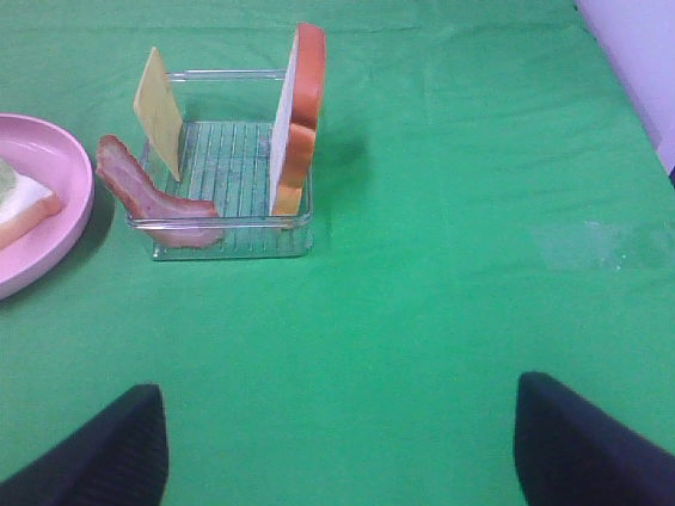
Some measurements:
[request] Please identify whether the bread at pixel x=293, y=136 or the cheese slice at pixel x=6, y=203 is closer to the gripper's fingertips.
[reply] the bread
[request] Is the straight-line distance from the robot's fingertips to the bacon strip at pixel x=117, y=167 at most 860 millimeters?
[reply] yes
